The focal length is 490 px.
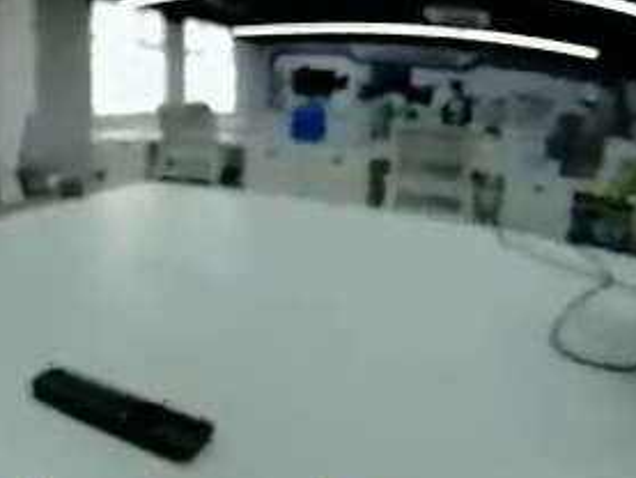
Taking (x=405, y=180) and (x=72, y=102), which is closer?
(x=405, y=180)

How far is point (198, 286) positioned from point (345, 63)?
4.226 m

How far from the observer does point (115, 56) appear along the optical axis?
13.735ft

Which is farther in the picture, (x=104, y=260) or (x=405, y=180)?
(x=405, y=180)

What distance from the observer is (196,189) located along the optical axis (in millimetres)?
1214

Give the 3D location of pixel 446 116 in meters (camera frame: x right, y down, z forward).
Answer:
(1.123, -1.006, 3.922)

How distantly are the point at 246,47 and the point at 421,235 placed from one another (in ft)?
14.541

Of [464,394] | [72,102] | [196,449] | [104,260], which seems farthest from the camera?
[72,102]

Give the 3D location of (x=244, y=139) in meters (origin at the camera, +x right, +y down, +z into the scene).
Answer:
(-0.468, -0.660, 3.148)

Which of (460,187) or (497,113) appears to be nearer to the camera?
(460,187)

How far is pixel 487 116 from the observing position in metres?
3.773

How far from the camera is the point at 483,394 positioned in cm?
40.6

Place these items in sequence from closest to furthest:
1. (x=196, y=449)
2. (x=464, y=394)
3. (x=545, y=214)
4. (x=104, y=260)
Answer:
1. (x=196, y=449)
2. (x=464, y=394)
3. (x=104, y=260)
4. (x=545, y=214)

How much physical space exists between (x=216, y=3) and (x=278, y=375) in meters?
5.086

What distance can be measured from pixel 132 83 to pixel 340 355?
464.8cm

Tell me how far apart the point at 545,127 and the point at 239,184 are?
2340 millimetres

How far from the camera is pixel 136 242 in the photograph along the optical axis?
73.1 centimetres

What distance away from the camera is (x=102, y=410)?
30.1 cm

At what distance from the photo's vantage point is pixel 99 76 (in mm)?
4031

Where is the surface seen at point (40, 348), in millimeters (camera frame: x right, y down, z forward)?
(-252, 103, 388)

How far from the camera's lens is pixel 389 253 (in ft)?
2.598

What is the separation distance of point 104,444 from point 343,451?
0.165 m

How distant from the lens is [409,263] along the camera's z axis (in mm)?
753
